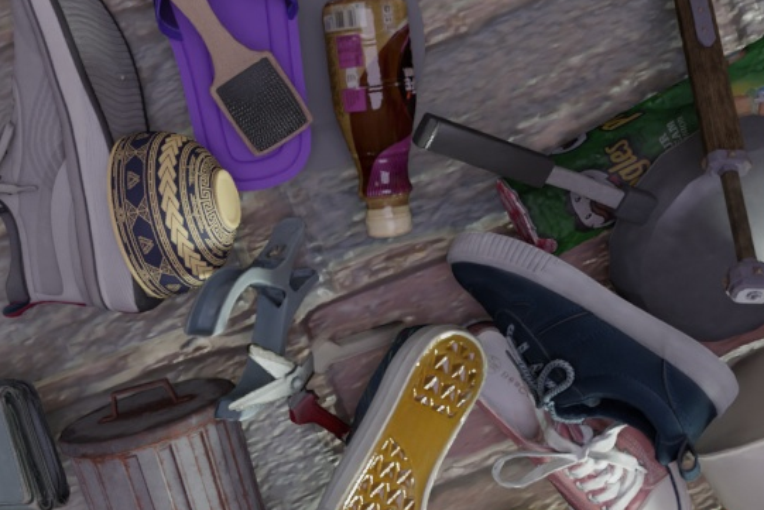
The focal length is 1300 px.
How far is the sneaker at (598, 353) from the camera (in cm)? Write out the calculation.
Edge pixels: (447, 252), (717, 415)
True size parallel to the image plane ≈ 21.8 cm
Apparent size = √((717 - 447)² + (415 - 252)²) = 315 px
Depth = focal length · true size / apparent size = 1300 · 21.8 / 315 = 90.0 cm
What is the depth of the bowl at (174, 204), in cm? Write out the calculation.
Edge pixels: (168, 131), (168, 298)
True size parallel to the image plane ≈ 11.2 cm
Apparent size = 298 - 131 = 167 px
Depth = focal length · true size / apparent size = 1300 · 11.2 / 167 = 87.2 cm
